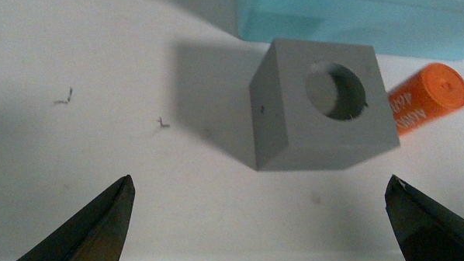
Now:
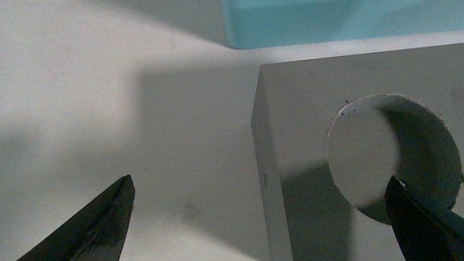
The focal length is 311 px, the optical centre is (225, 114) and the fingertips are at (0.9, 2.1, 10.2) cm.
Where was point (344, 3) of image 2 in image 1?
[316, 20]
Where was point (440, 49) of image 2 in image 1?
[362, 46]
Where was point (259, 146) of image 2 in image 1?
[258, 93]
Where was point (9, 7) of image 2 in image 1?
out of view
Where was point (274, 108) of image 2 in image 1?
[280, 59]
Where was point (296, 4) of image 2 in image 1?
[290, 15]
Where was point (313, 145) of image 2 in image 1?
[299, 79]
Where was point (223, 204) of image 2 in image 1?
[228, 131]
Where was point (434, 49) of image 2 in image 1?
[359, 46]
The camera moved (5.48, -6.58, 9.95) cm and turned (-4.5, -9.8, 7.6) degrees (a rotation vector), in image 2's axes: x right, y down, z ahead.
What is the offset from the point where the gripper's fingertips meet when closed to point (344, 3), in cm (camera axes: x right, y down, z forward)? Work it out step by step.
Same point in image 1: (316, 20)
Lens distortion: small
Without the rotation = (316, 20) rotated by (4.5, 9.8, -7.6) degrees = (364, -31)
Disparity in y = -31 − 3 = -34 px
Pixels from centre = -31 − 114 = -145 px
Depth = (focal length × move down − pixels from centre × move ahead) ÷ disparity = (311 × (-6.58) − (-145) × 9.95) ÷ (-34) = (-2046.38 − (-1442.75)) ÷ (-34) = -603.63 ÷ (-34) = 17.8 cm
Right of the camera = (x − centre x) × depth ÷ focal length = (344 − 225) × 17.8 ÷ 311 = 6.8 cm
Down from the camera = (y − centre y) × depth ÷ focal length = (3 − 114) × 17.8 ÷ 311 = -6.4 cm
Offset = (right, down, depth) − fingertips = (6.8, -6.4, 17.8) − (0.9, 2.1, 10.2) = (5.9, -8.5, 7.6) cm
Would the fingertips close on that exact spot? no
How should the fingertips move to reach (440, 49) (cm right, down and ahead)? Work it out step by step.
Same point in image 1: (362, 46)
Lens distortion: small
Without the rotation = (362, 46) rotated by (4.5, 9.8, -7.6) degrees = (422, -12)
Disparity in y = -12 − 49 = -61 px
Pixels from centre = -12 − 114 = -126 px
Depth = (focal length × move down − pixels from centre × move ahead) ÷ disparity = (311 × (-6.58) − (-126) × 9.95) ÷ (-61) = (-2046.38 − (-1253.7)) ÷ (-61) = -792.68 ÷ (-61) = 13.0 cm
Right of the camera ≈ 9.1 cm
Down from the camera ≈ -2.8 cm
Offset = (right, down, depth) − fingertips = (9.1, -2.8, 13.0) − (0.9, 2.1, 10.2) = (8.2, -4.9, 2.8) cm
Would the fingertips close on that exact spot? no
